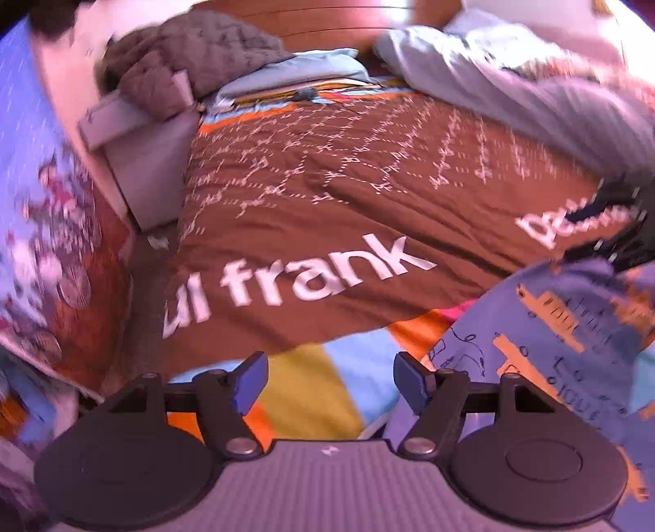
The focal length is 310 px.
Is it the spot at <306, 45> or the spot at <77, 289> that's farther from the camera?
Answer:
spot at <306, 45>
Which object lies further away from the lens, the spot at <542, 185> or the spot at <342, 420>?
Answer:
spot at <542, 185>
How far is the spot at <256, 327> from where the picture was taken (mm)? Digits only.
Answer:
246
Straight-line distance, the spot at <342, 420> to the spot at <217, 58> (mm)? Digits only.
Answer:
1129
What's the distance from my viewpoint to the spot at <563, 338> (mm)? Digits only.
Answer:
219
Is the spot at <217, 58> out past 400 millimetres from the camera? Yes or no?
Answer:
Yes.
